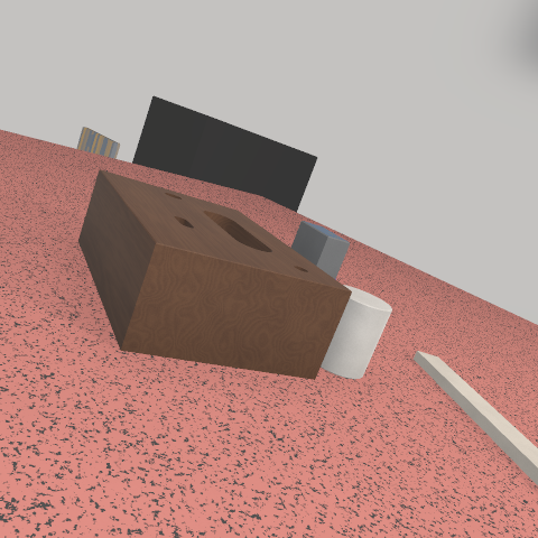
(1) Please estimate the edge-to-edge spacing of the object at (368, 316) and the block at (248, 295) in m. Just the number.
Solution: 0.013
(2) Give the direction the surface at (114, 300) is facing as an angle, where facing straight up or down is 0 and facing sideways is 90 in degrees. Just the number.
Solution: 90
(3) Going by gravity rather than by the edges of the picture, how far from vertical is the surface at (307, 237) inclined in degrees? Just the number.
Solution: 0
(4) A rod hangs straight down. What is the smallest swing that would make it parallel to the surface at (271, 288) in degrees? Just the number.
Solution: 0
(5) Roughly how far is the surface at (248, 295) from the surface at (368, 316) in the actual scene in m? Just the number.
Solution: 0.089
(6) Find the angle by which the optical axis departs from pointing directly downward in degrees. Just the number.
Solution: 78
